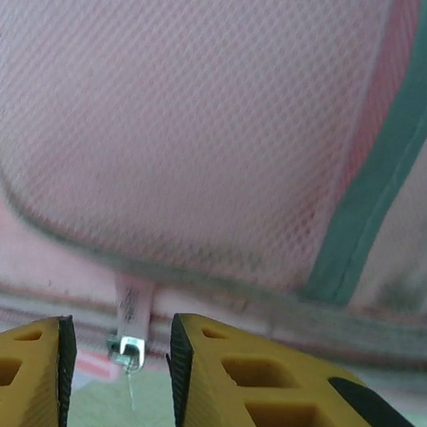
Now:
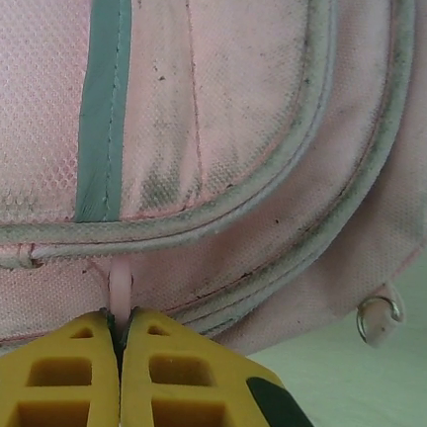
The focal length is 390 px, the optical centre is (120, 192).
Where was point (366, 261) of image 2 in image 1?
out of view
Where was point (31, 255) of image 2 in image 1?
moved
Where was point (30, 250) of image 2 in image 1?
moved
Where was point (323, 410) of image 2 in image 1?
out of view
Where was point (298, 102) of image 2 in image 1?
out of view
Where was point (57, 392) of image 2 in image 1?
on the gripper
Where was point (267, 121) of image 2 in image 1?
out of view
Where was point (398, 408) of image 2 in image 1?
out of view
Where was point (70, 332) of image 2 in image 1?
on the gripper
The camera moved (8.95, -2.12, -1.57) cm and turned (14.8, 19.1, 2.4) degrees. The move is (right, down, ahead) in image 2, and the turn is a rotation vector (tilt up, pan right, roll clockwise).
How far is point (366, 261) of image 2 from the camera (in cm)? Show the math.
Match in image 1: out of view, so can't triangulate
Depth by eye ≈ 12.2 cm
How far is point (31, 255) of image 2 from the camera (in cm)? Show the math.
Match in image 1: it moved, so can't triangulate
Depth by eye ≈ 9.0 cm
